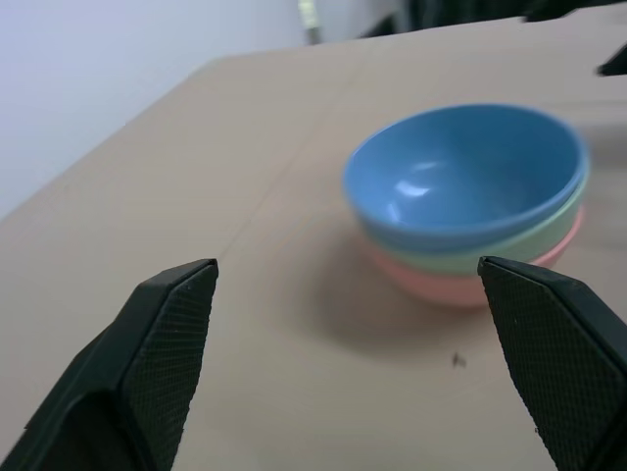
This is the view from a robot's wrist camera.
| viewer distance to the spot at (x=551, y=126) | 0.240 metres. |
| camera proximity the spot at (x=427, y=121) vs the spot at (x=572, y=233) | The spot at (x=572, y=233). |
| the spot at (x=527, y=228) depth | 0.196 metres. |
| the spot at (x=353, y=94) camera distance | 0.550 metres. |
| depth at the spot at (x=303, y=259) | 0.326 metres. |
